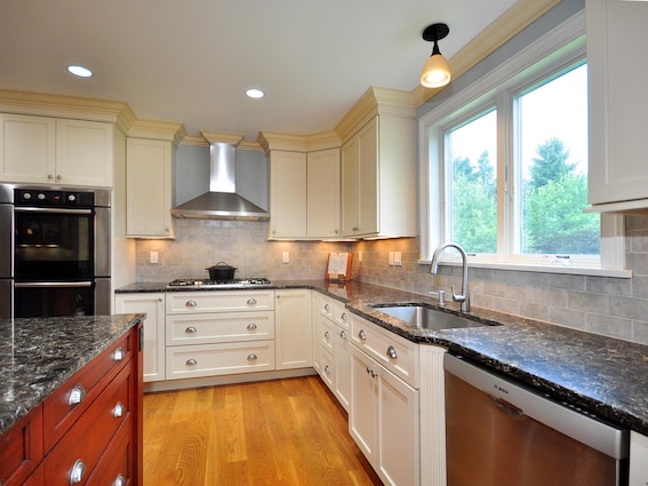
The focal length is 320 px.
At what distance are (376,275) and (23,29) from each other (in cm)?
289

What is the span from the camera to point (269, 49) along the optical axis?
1.91m

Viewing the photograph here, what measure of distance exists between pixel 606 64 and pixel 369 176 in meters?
1.68

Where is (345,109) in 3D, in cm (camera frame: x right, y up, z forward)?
(18, 114, 274)

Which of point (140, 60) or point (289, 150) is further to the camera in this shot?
point (289, 150)

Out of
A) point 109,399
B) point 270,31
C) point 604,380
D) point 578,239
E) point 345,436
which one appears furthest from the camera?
point 345,436

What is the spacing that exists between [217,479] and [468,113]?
263 cm

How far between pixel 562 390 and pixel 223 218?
3.16 meters

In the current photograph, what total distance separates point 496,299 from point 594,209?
84 centimetres

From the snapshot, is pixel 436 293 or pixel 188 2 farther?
pixel 436 293

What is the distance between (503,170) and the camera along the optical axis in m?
1.83

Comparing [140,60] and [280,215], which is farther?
[280,215]

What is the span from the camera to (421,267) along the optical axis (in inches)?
94.7

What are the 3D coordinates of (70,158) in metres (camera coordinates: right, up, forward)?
(-2.00, 0.67, 2.49)

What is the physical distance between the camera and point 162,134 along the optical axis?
300 centimetres

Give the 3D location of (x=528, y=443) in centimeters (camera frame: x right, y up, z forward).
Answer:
(57, -56, 91)

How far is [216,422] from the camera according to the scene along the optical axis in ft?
7.45

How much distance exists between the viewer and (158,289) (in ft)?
8.82

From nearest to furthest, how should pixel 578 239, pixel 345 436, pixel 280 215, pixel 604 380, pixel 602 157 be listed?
1. pixel 604 380
2. pixel 602 157
3. pixel 578 239
4. pixel 345 436
5. pixel 280 215

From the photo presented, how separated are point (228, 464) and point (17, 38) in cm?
267

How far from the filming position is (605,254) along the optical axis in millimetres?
1283

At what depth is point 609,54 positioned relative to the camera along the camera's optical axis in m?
0.98

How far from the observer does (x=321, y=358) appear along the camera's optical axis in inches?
110
